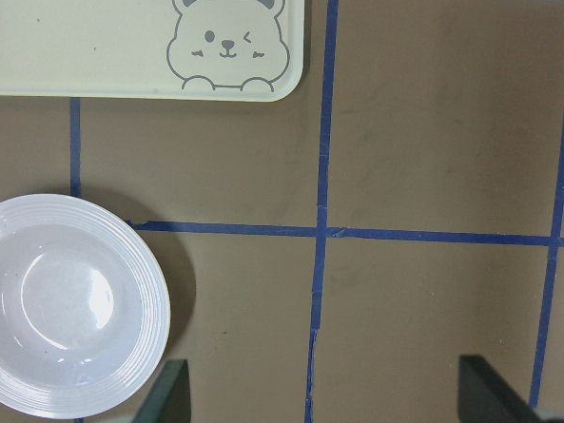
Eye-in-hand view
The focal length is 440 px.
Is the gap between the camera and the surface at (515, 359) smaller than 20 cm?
No
